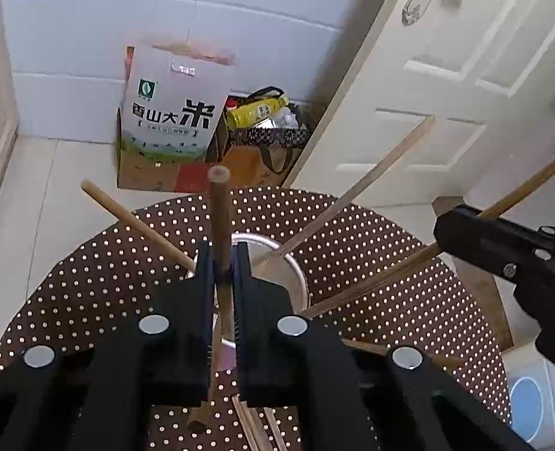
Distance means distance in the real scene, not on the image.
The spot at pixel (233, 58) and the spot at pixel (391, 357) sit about one hundred two centimetres from each other.
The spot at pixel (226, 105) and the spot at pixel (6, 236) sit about seventy-eight centimetres from each other.
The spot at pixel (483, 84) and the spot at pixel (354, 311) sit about ninety-four centimetres from each other.
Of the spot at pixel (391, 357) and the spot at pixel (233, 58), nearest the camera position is the spot at pixel (391, 357).
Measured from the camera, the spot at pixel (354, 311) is thirty-seven centimetres away.
